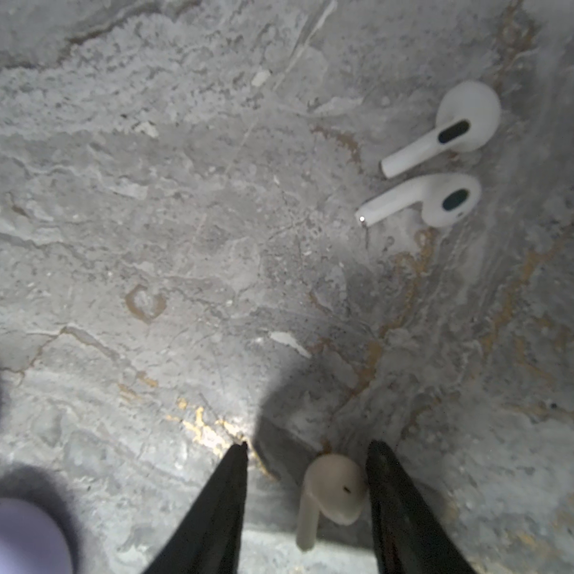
Q: After a 0.03m push forward along its pointing axis, is the end effector still shy of the off-white earbud at (447, 192)? Write 1 for yes and 0 for no.
A: 0
Q: What planar move lines the claw up with the off-white earbud at (447, 192), no forward motion, in meters? Roughly is fine. Leave out the unit. Count right and up as positive.
A: (0.04, 0.07)
